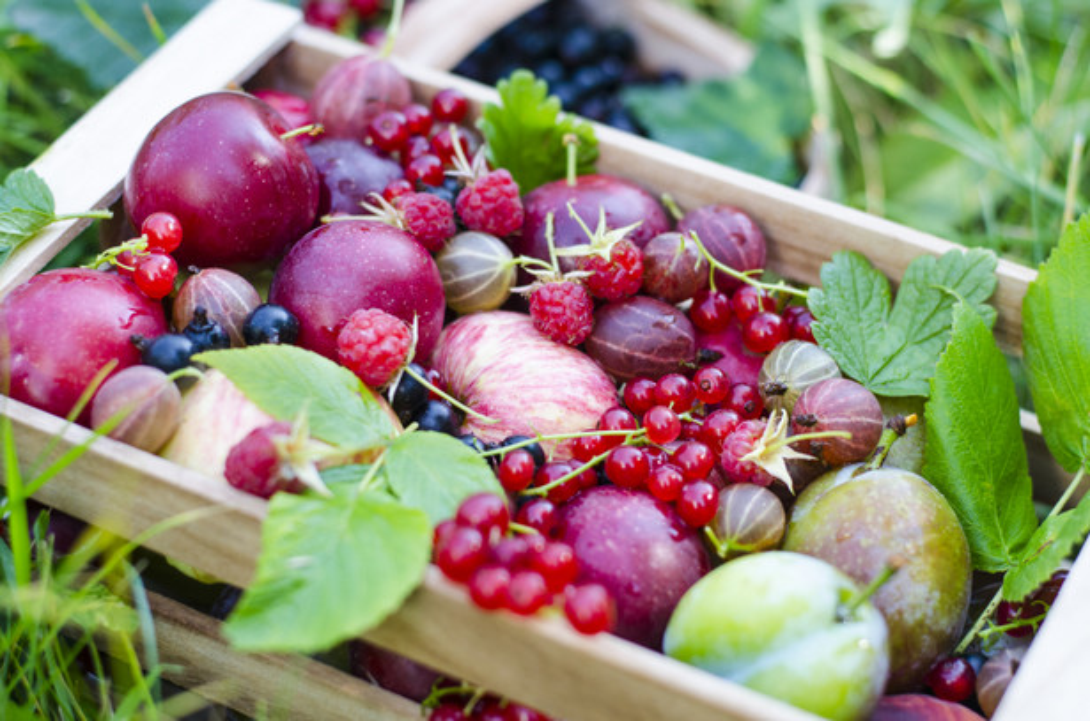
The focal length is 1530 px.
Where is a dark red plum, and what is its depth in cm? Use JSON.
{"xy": [225, 181], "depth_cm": 36.3}
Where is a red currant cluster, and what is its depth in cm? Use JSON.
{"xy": [516, 565], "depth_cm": 30.9}
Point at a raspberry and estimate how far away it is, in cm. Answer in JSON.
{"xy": [374, 346], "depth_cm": 34.3}
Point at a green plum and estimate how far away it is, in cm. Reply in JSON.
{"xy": [897, 541], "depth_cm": 33.7}
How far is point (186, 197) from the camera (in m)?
0.363
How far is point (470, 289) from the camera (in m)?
0.383
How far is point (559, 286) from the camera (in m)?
0.370
